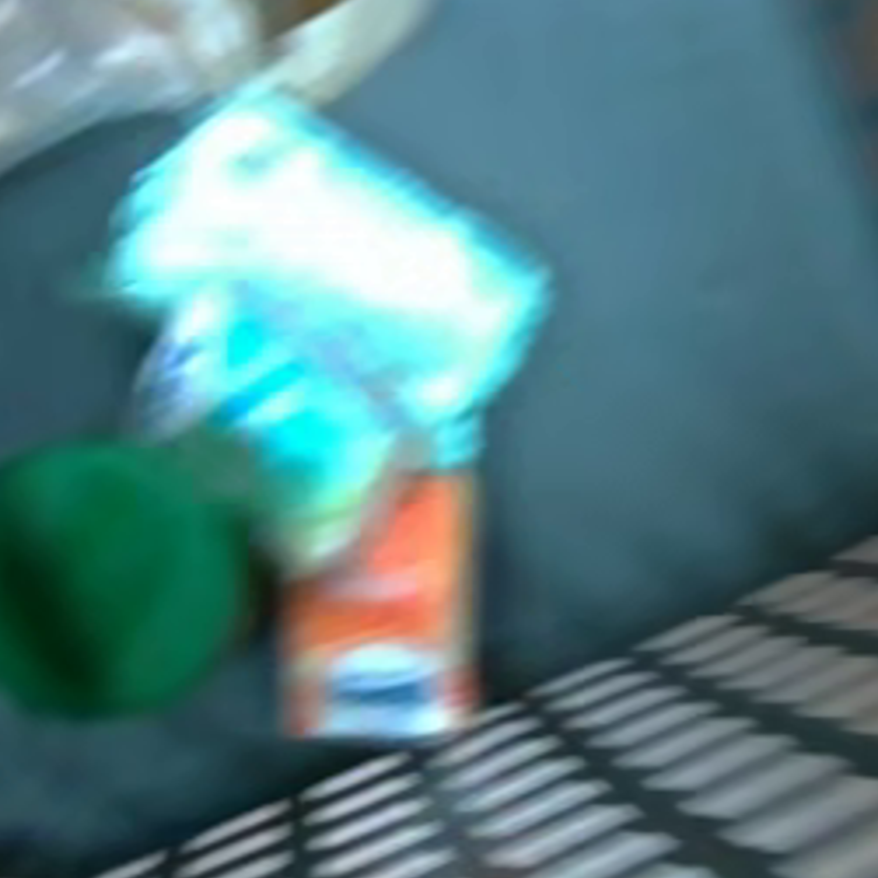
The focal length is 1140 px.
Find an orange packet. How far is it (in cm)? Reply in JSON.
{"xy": [379, 620], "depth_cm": 32.6}
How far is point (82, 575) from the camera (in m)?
0.262
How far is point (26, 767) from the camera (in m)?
0.334
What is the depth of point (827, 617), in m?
0.319
